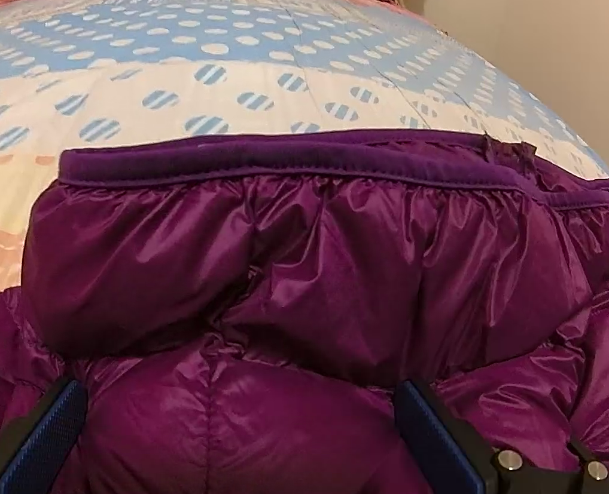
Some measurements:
Query: farther from camera: the surface at (473, 361) than the surface at (392, 123)?
Result: No.
Query: What's the camera depth reading for the surface at (61, 87) in inches? Answer in a sentence.
Result: The distance from the camera to the surface at (61, 87) comes out to 9.4 inches.
Query: Is it the case that the surface at (514, 65) lies farther from the camera than the surface at (344, 106)?
Result: Yes.
